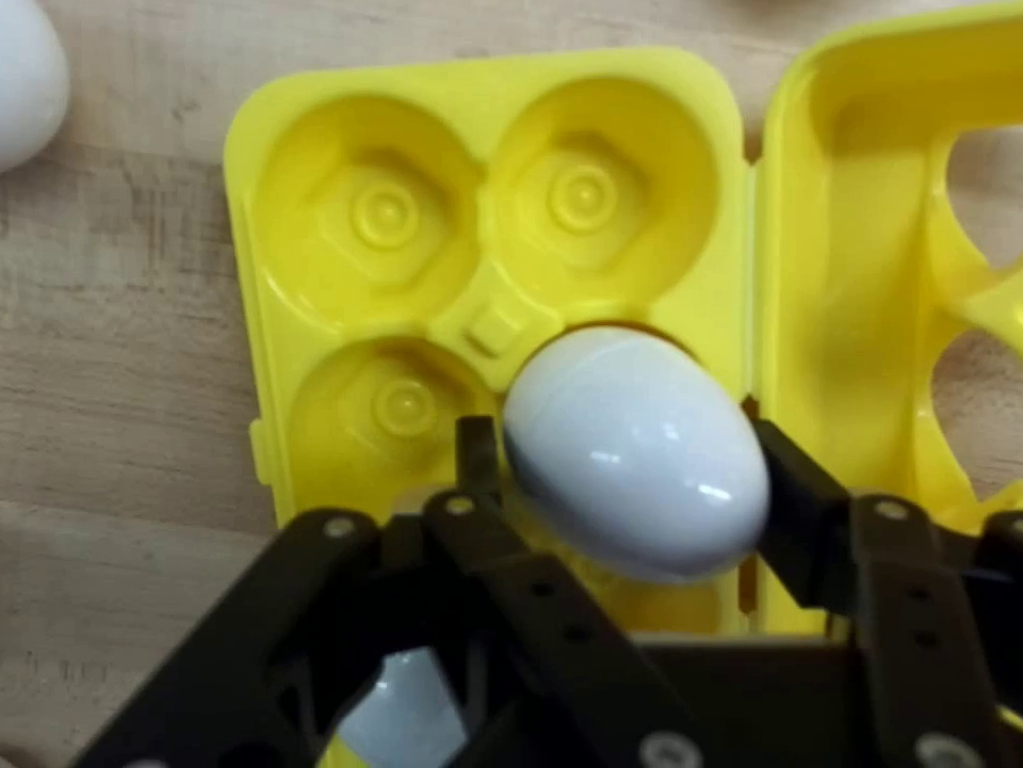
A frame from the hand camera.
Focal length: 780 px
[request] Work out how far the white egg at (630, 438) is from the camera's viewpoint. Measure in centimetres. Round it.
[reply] around 14 cm
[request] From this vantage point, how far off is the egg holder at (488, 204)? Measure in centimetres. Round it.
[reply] around 16 cm
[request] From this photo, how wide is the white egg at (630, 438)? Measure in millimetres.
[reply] around 54 mm
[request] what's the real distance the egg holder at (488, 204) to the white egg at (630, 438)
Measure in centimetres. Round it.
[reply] around 6 cm
